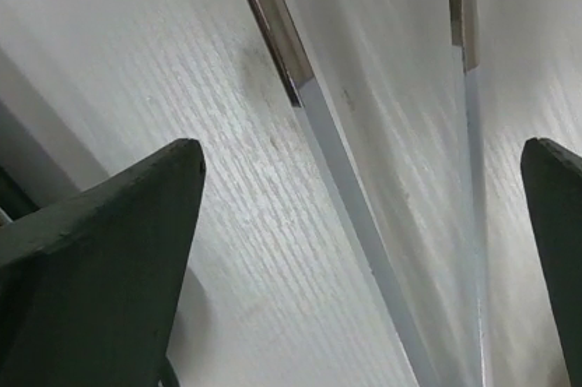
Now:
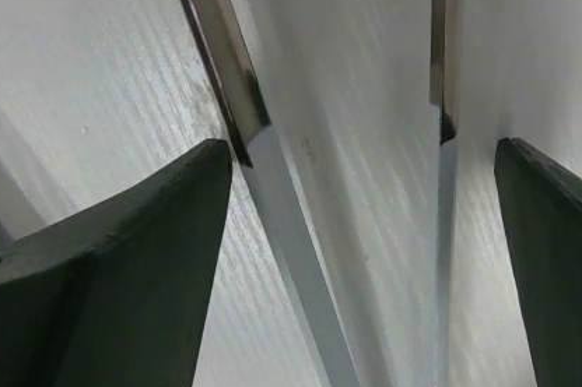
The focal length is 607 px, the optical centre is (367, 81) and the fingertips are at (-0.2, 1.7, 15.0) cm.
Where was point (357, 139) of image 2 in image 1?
[389, 85]
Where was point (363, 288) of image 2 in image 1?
[406, 226]
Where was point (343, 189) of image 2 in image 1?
[381, 132]
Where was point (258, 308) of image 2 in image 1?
[313, 251]
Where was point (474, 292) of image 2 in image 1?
[509, 229]
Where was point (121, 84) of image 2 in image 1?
[178, 54]
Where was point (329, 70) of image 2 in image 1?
[360, 21]
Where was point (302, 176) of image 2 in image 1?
[345, 124]
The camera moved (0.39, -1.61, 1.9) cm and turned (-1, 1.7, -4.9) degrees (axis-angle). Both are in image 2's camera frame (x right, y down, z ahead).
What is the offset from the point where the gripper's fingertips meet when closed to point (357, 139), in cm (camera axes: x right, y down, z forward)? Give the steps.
Same point in image 1: (389, 85)
Lens distortion: small
Corrected for the turn = (389, 85) rotated by (1, -1.7, 4.9) degrees = (371, 76)
Shift in y = 76 - 139 = -63 px
Pixels from centre = 76 - 81 = -5 px
Depth = (focal length * move down - pixels from centre * move ahead) / shift = (607 * (-1.61) - (-5) * 1.9) / (-63) = (-977.27 - (-9.5)) / (-63) = -967.77 / (-63) = 15.4 cm
Right of the camera = (x - centre x) * depth / focal length = (357 - 367) * 15.4 / 607 = -0.3 cm
Down from the camera = (y - centre y) * depth / focal length = (139 - 81) * 15.4 / 607 = 1.5 cm
Offset = (right, down, depth) - fingertips = (-0.3, 1.5, 15.4) - (-0.2, 1.7, 15.0) = (-0.1, -0.2, 0.4) cm
Between the fingers? yes
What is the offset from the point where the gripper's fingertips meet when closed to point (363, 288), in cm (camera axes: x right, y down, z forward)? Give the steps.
Same point in image 1: (406, 226)
Lens distortion: small
Corrected for the turn = (406, 226) rotated by (1, -1.7, 4.9) degrees = (376, 217)
Shift in y = 217 - 288 = -71 px
Pixels from centre = 217 - 81 = 136 px
Depth = (focal length * move down - pixels from centre * move ahead) / shift = (607 * (-1.61) - 136 * 1.9) / (-71) = (-977.27 - 258.4) / (-71) = -1235.67 / (-71) = 17.4 cm
Right of the camera = (x - centre x) * depth / focal length = (363 - 367) * 17.4 / 607 = -0.1 cm
Down from the camera = (y - centre y) * depth / focal length = (288 - 81) * 17.4 / 607 = 5.9 cm
Offset = (right, down, depth) - fingertips = (-0.1, 5.9, 17.4) - (-0.2, 1.7, 15.0) = (0.1, 4.2, 2.4) cm
Between the fingers? no
